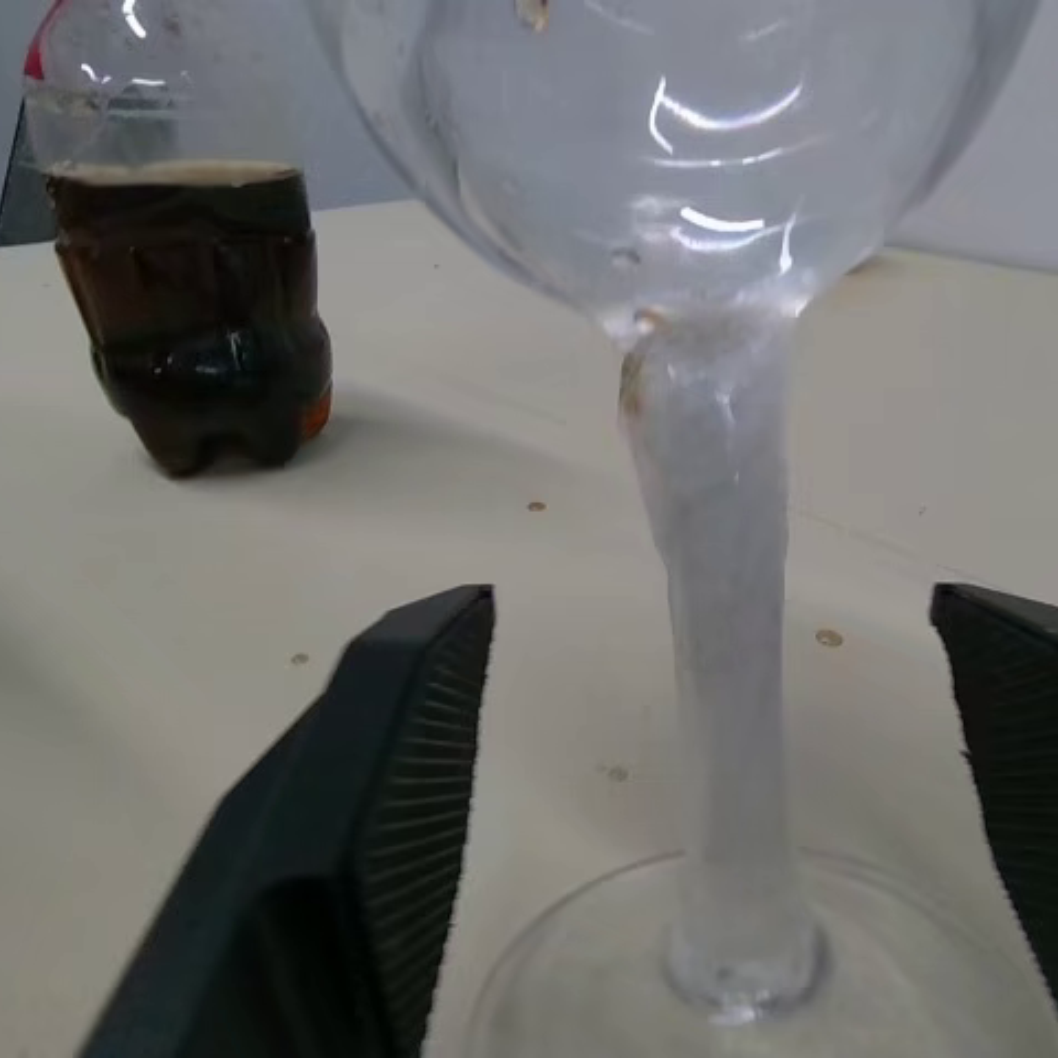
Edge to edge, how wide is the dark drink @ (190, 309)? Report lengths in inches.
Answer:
Just about 2.5 in.
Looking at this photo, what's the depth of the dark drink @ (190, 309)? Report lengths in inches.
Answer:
Somewhere near 9.2 in.
